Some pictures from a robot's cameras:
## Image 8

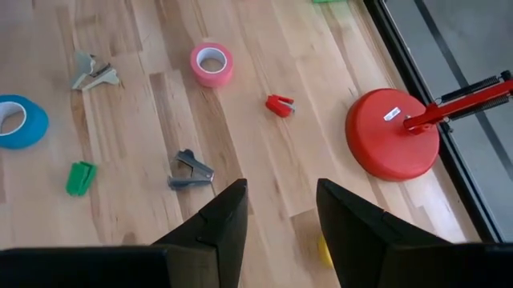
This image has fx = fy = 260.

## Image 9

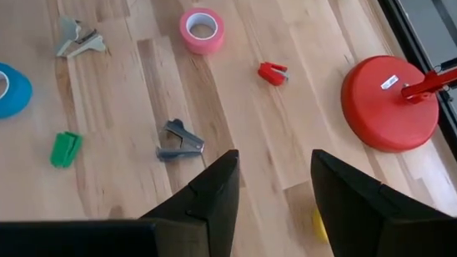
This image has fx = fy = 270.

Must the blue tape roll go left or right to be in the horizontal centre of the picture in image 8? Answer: right
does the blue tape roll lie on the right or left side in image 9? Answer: left
